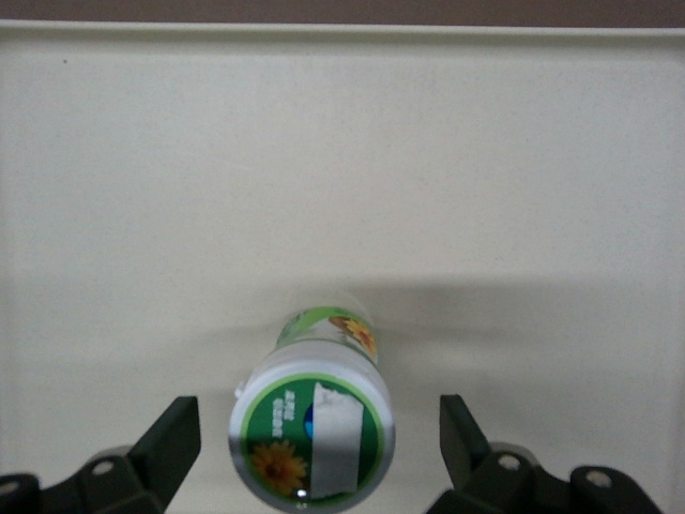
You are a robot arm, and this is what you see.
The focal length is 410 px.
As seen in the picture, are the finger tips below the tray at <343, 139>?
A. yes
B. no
A. yes
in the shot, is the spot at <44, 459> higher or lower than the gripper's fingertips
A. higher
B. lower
B. lower
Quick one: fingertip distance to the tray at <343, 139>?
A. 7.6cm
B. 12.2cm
B. 12.2cm
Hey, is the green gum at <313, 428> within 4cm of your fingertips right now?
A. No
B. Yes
B. Yes
